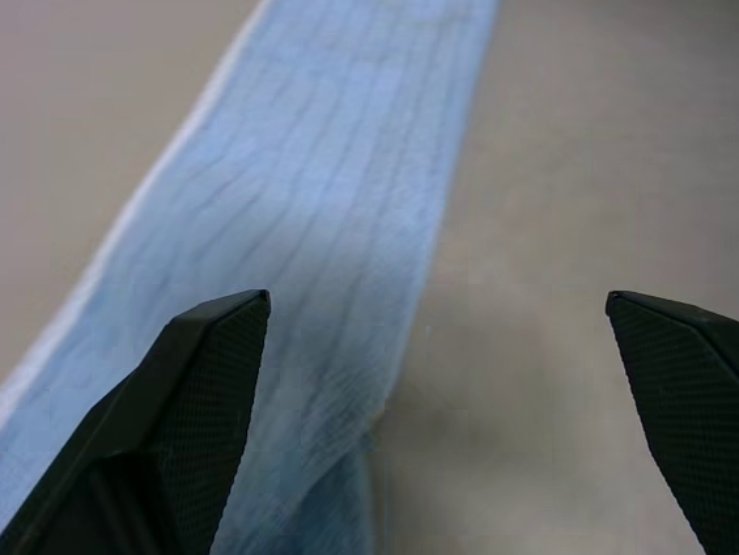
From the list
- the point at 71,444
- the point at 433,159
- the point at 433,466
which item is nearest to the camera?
the point at 71,444

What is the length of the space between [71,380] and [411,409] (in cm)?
9.8

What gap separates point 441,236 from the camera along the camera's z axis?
0.17m

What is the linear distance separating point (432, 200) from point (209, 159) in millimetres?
85

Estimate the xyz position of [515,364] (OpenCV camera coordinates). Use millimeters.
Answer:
(41, 24, 143)

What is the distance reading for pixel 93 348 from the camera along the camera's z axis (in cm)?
15.5

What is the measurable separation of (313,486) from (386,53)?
17.7 cm

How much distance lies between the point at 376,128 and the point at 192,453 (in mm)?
153

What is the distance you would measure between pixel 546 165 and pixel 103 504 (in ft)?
0.57

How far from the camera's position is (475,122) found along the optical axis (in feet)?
0.65

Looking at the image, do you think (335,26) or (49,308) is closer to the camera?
(49,308)

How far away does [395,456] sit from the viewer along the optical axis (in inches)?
5.16

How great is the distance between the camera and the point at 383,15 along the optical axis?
0.778 feet

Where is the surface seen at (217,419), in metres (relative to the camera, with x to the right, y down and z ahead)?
(-0.022, 0.021, 0.077)

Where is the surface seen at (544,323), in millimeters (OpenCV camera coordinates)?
(51, 14, 150)

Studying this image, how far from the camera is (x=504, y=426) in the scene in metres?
0.13

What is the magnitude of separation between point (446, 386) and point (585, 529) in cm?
4.6

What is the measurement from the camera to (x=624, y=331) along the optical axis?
9.8 cm

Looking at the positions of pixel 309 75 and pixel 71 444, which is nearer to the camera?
pixel 71 444

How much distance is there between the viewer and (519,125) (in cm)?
19.9

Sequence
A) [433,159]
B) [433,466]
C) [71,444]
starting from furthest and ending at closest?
[433,159] > [433,466] > [71,444]

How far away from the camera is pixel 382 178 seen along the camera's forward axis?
182mm
